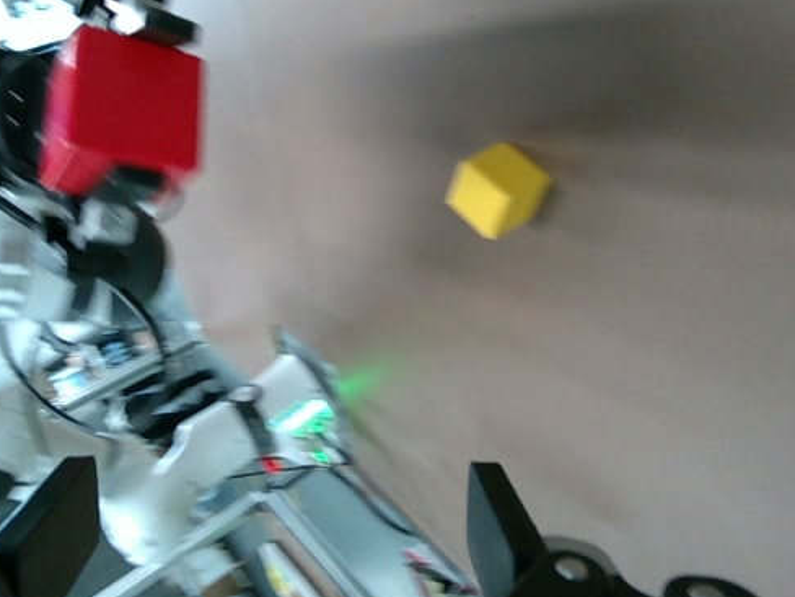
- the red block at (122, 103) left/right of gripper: left
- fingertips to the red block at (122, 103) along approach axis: 3.6 cm
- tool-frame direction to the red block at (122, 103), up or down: up
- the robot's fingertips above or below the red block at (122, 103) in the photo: below
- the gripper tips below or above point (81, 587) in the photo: above
